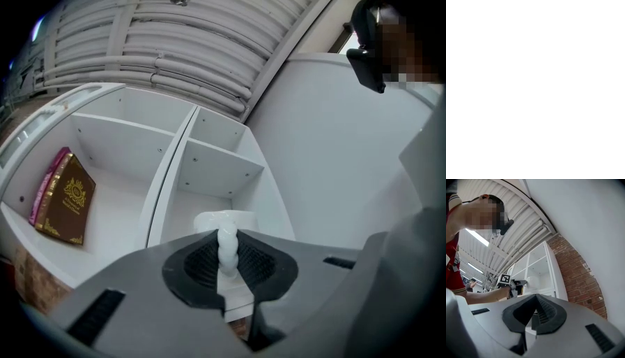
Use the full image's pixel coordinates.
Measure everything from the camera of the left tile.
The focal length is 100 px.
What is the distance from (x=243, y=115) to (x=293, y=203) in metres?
0.98

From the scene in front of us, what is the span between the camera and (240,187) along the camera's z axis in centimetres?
42.3

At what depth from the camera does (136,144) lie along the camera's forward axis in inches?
9.35

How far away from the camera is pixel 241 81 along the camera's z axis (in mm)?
1024

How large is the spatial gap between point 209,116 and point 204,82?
779mm

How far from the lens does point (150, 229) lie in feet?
0.37

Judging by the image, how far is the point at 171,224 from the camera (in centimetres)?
31.9

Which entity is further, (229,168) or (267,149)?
(267,149)

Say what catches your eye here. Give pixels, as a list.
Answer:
- dark red book (66, 198)
- white cup (225, 222)

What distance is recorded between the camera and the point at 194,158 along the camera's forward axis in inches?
11.67

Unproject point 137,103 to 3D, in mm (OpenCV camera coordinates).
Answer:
(-431, -376, 366)

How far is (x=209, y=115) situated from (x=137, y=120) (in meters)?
0.40

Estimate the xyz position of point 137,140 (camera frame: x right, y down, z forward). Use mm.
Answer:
(-233, -105, 229)

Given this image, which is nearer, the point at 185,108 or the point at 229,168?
the point at 229,168

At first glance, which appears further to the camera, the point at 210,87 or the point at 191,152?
the point at 210,87

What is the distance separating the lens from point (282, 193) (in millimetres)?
622

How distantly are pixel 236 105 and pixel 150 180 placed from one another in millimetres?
1022

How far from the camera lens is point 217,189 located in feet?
1.39
